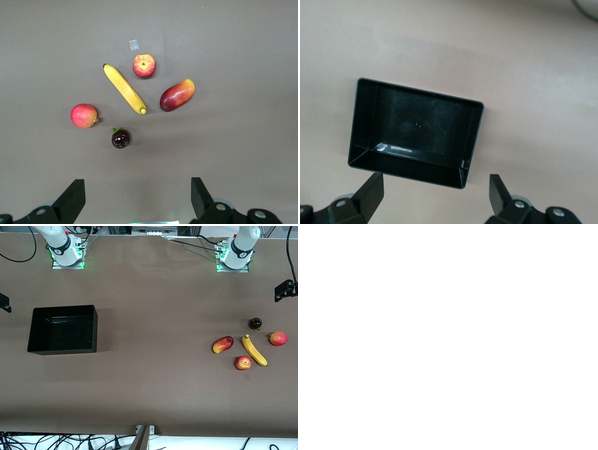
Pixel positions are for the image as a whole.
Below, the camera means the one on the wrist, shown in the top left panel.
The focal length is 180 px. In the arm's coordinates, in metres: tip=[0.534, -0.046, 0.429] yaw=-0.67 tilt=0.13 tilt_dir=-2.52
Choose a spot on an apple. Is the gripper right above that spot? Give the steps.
Apple: pixel (144, 65)
Spot straight below the gripper: (152, 104)
Offset right in the image ~ -0.017 m
Offset up in the image ~ 0.120 m
Image right, in the arm's axes = (cos(yaw), sin(yaw)) = (cos(-0.67), sin(-0.67)) = (0.784, -0.621)
Image up, in the arm's axes = (-sin(yaw), cos(yaw)) = (0.621, 0.784)
Move = offset right * image right + offset up * image up = -0.017 * (0.784, -0.621) + 0.120 * (0.621, 0.784) = (0.061, 0.105) m
Goal = tip + move = (0.534, -0.046) + (0.061, 0.105) = (0.595, 0.059) m
Distance to move = sqrt(0.061**2 + 0.105**2) = 0.121 m
Lined up (within 0.02 m)? 0.121 >= 0.02, so no
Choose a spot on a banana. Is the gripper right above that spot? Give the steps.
Banana: pixel (124, 89)
Spot straight below the gripper: (152, 104)
Offset right in the image ~ -0.082 m
Offset up in the image ~ 0.052 m
Image right, in the arm's axes = (cos(yaw), sin(yaw)) = (cos(-0.67), sin(-0.67)) = (0.784, -0.621)
Image up, in the arm's axes = (-sin(yaw), cos(yaw)) = (0.621, 0.784)
Move = offset right * image right + offset up * image up = -0.082 * (0.784, -0.621) + 0.052 * (0.621, 0.784) = (-0.032, 0.092) m
Goal = tip + move = (0.534, -0.046) + (-0.032, 0.092) = (0.502, 0.046) m
Distance to move = sqrt((-0.032)**2 + 0.092**2) = 0.097 m
Lined up (within 0.02 m)? 0.097 >= 0.02, so no
